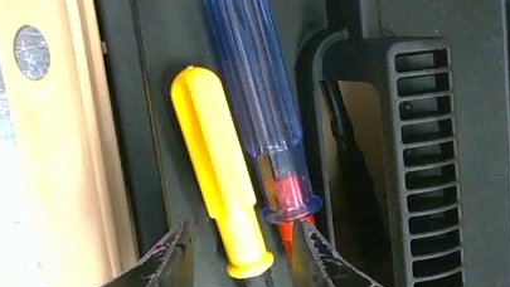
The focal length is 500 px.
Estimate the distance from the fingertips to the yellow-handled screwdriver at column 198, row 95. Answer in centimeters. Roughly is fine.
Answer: 6 centimeters
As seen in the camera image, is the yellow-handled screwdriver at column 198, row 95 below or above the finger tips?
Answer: above
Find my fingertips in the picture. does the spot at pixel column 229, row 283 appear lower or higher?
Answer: lower
